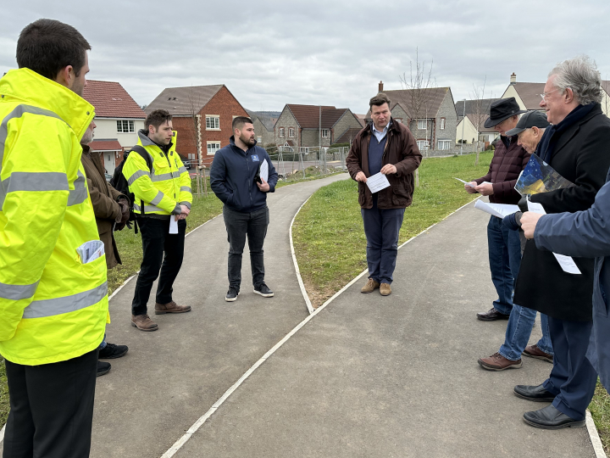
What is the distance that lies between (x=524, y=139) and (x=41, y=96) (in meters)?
3.68

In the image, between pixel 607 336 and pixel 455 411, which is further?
pixel 455 411

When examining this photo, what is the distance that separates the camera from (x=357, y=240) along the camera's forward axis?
9.50 meters

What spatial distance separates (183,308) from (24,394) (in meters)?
3.58

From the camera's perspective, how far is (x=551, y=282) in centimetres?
326

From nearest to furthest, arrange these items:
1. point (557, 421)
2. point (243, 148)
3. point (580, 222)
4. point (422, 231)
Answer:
point (580, 222) < point (557, 421) < point (243, 148) < point (422, 231)

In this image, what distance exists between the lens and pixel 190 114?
54.1m

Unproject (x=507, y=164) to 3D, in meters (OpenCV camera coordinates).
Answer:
(2.15, -0.68, 4.87)

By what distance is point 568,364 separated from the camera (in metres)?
3.25

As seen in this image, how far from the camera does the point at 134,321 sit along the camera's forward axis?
213 inches

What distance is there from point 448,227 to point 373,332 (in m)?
5.80

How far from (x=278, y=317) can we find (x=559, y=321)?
3.23 m

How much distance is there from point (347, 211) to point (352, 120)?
6518 cm

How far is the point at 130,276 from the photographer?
758 cm

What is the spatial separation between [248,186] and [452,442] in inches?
162

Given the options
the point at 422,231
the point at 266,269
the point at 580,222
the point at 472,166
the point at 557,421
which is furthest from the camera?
the point at 472,166

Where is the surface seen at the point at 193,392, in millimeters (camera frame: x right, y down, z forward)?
(-943, 1384, 3987)

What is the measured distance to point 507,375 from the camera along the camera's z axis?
13.1 ft

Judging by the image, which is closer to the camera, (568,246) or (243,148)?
(568,246)

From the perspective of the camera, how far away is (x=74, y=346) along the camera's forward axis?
7.38 feet

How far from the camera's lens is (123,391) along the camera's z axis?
4.03m

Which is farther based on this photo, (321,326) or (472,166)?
(472,166)

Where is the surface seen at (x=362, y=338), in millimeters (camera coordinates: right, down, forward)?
(594, 1136, 4807)
